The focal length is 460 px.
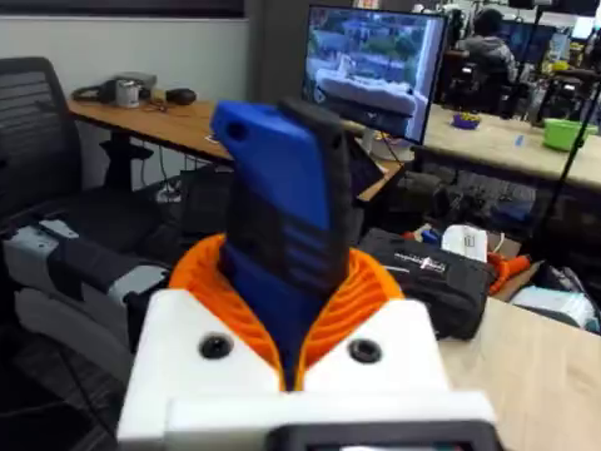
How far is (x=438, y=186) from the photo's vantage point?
2.838 meters

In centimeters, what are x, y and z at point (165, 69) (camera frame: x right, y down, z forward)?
(-70.6, -81.8, 234.7)

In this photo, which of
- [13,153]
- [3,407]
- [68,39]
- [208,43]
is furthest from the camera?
[208,43]

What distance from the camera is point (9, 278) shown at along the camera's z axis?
1.489 feet

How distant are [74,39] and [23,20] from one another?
0.720 feet

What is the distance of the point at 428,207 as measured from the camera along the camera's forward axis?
2.735m

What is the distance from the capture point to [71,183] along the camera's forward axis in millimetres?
1714

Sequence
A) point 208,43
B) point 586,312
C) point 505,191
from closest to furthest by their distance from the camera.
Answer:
point 586,312 < point 208,43 < point 505,191

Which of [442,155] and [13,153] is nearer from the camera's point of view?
[13,153]

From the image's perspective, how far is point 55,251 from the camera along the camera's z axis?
427mm

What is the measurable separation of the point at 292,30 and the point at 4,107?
1.854 metres

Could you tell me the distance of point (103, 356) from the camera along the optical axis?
1.429 ft

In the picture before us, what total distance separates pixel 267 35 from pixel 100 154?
1.422 m

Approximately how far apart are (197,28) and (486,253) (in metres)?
2.067

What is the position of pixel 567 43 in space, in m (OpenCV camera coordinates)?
(2.891, -1.982, 5.098)

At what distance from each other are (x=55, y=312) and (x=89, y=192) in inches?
55.25

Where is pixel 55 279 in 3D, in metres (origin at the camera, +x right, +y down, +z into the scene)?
(-0.233, 0.052, 0.424)

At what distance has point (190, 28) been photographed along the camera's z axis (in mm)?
2423

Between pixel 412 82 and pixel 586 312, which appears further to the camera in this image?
pixel 412 82

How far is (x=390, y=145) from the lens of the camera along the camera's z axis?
1.724 m

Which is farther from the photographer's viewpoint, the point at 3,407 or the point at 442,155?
the point at 442,155

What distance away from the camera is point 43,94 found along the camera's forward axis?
1613mm

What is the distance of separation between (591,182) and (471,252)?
121.4 centimetres
